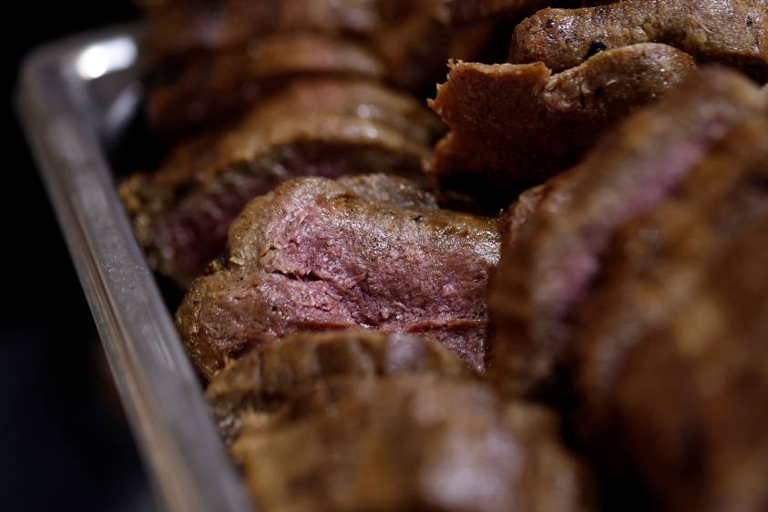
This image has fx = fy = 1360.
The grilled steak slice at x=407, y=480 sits twenty-five centimetres from the camera.
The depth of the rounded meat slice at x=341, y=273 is thirty-three centimetres.
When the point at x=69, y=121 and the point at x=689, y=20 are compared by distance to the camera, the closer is the point at x=689, y=20.
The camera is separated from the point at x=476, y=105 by thirty-three centimetres.
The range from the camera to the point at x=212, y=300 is thirty-three centimetres.
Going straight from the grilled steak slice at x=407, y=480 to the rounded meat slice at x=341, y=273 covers nine centimetres.
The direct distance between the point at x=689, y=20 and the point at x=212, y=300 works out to thirteen centimetres.
